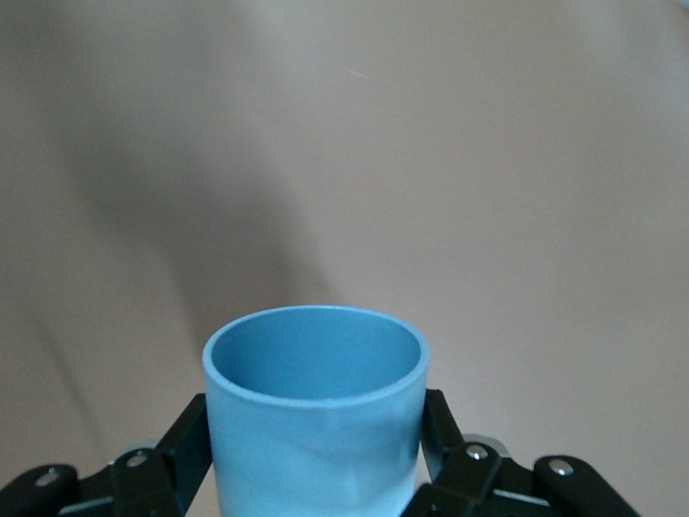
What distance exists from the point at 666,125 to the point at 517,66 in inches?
4.94

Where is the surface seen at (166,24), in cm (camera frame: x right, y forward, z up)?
(-12.7, 29.0, 16.6)

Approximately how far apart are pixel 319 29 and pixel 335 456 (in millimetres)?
286

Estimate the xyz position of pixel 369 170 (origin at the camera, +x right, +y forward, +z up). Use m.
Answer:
(0.016, 0.300, 0.064)

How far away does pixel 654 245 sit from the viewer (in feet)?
1.02

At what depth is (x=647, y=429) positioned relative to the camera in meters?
0.30

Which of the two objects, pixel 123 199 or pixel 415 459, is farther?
pixel 123 199

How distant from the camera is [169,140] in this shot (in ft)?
0.94

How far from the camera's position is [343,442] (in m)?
0.12

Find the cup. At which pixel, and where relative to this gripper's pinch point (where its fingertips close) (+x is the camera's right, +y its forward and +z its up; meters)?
(313,431), offset (0.001, -0.047, 0.011)

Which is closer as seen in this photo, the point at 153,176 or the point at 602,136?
the point at 153,176

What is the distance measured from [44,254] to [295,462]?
0.26 metres

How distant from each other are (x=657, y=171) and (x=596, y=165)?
1.91 inches

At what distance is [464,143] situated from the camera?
1.005 ft

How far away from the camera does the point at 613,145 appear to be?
315 mm

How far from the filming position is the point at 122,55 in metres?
0.29

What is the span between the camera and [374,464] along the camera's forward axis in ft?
0.41

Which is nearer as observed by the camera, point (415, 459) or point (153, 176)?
point (415, 459)
